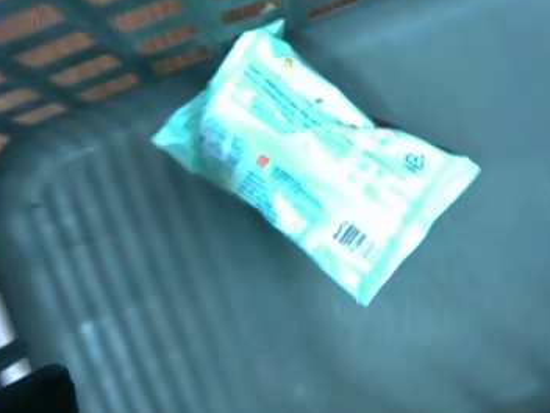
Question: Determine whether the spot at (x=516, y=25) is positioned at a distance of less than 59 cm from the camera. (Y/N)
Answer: Y

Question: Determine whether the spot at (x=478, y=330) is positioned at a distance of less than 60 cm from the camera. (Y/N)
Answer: Y

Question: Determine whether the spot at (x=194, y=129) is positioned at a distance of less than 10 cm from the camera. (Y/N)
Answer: N

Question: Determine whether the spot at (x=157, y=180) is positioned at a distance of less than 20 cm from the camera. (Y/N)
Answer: N

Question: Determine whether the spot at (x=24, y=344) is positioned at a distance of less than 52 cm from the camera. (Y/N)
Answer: Y

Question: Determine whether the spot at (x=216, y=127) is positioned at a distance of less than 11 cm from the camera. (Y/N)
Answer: N

